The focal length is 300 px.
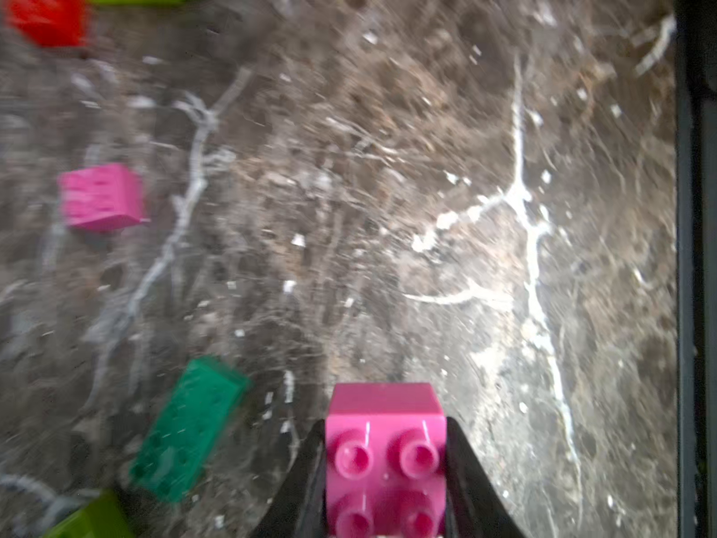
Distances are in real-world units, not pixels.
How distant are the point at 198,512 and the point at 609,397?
0.260 metres

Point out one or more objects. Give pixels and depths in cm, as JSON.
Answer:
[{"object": "pink lego brick", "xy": [385, 458], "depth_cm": 7.2}, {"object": "long dark green brick", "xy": [190, 429], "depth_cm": 17.5}]

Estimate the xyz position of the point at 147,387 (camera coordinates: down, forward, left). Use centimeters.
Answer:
(6.8, 19.7, 12.9)

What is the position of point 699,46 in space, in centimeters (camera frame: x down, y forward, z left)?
(-15.4, 20.1, -25.2)

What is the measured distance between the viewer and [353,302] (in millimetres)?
197

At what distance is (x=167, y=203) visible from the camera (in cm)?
21.0

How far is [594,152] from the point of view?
0.663ft

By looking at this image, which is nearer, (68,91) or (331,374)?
(331,374)

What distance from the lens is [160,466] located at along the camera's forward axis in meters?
0.173

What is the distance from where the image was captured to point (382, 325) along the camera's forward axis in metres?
0.194

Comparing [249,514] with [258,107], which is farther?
[258,107]

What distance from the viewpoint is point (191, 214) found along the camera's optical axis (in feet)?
0.682

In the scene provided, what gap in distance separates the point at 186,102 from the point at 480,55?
0.702ft

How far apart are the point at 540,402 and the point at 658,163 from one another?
0.593 feet

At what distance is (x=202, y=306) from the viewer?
0.201 metres

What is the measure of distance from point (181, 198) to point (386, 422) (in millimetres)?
201

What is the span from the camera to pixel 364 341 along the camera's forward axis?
194 mm
